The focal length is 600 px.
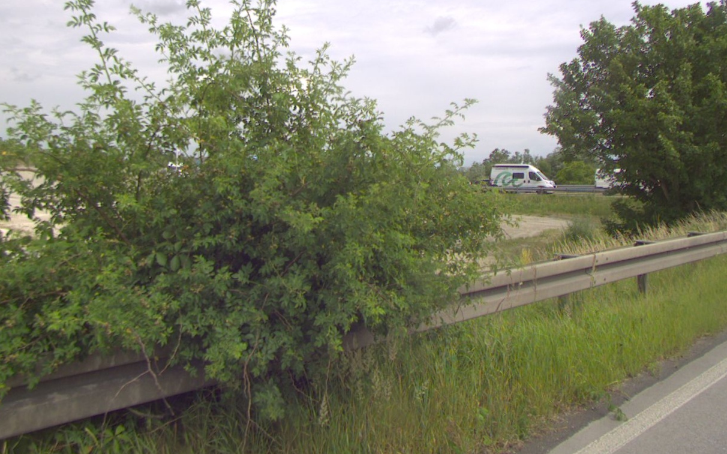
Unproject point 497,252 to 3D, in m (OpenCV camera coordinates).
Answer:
(5.12, 0.91, 23.93)

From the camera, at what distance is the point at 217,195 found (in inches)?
101

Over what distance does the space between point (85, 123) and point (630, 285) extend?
751cm

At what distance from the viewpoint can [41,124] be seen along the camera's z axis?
2403 mm

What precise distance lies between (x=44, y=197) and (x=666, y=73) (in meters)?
21.3

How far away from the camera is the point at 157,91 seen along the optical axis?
8.54 ft

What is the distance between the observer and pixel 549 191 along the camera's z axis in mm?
50002

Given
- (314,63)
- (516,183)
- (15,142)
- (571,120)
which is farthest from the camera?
(516,183)

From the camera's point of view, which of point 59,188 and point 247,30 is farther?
point 247,30

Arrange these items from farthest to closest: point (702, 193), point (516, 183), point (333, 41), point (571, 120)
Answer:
point (516, 183)
point (702, 193)
point (571, 120)
point (333, 41)

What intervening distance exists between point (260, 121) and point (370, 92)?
0.72m

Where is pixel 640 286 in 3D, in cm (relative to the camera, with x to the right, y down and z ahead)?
(348, 70, 805)

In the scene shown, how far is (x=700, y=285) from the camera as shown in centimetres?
754

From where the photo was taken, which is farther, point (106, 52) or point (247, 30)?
point (247, 30)

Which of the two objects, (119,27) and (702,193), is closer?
(119,27)

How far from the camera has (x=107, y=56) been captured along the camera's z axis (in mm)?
2744

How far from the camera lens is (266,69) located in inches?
129

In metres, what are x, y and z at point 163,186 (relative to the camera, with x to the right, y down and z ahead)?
(-0.99, -0.19, 2.86)

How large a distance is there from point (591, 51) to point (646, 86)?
8.67 ft

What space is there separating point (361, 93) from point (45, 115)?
1.76 meters

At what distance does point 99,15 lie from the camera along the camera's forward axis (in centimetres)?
267

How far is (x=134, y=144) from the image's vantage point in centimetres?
250

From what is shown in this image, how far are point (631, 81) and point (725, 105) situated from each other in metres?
2.68
